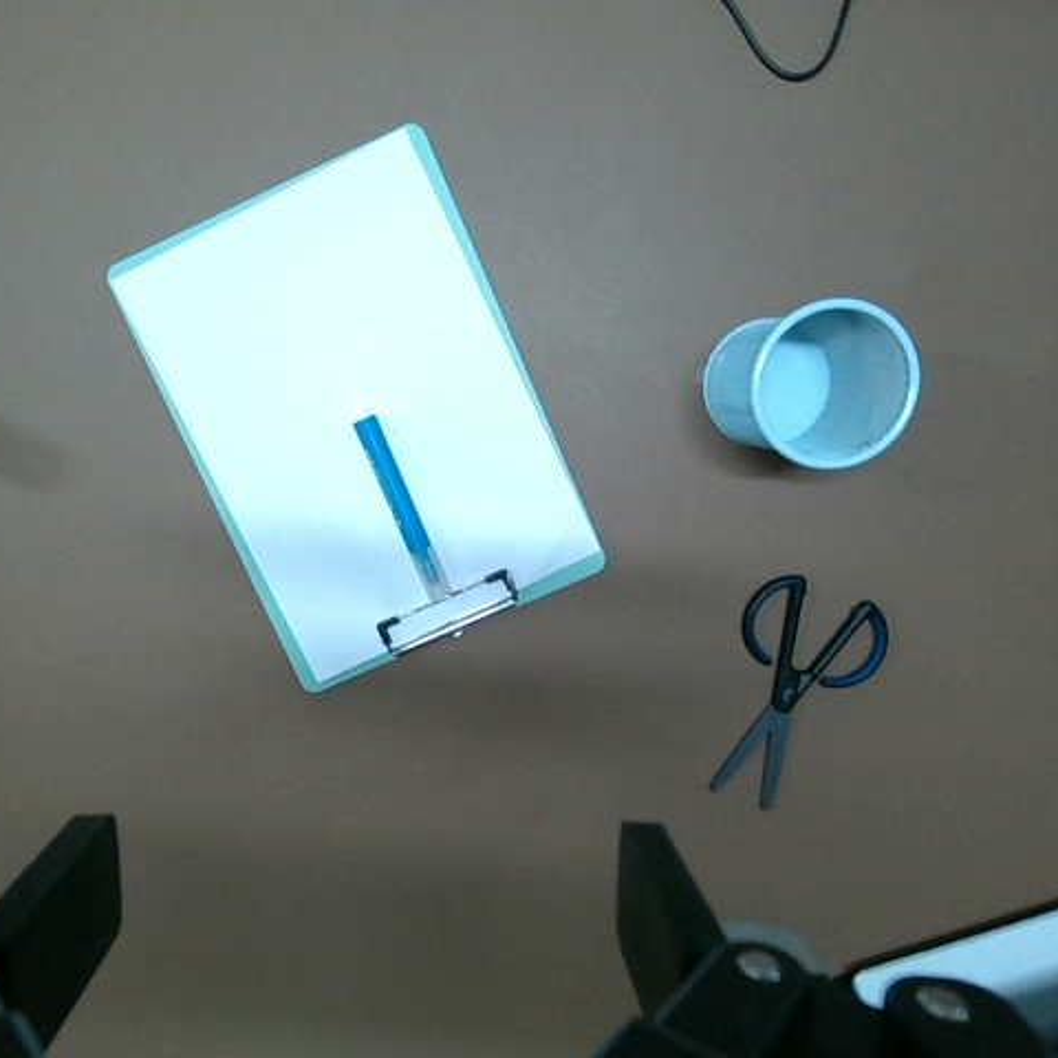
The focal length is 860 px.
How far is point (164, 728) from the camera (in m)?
0.593
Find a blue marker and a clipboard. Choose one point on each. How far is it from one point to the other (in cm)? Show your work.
Blue marker: at (371, 435), depth ≈ 54.4 cm
Clipboard: at (331, 303), depth ≈ 54.7 cm
Offset across the image ≈ 8.9 cm
Depth offset = 54.7 − 54.4 = 0.3 cm
Total distance = √(offset across the image² + depth offset²) = √(8.9² + 0.3²) = 8.9 cm
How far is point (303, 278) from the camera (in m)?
0.545
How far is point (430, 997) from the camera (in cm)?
61.7
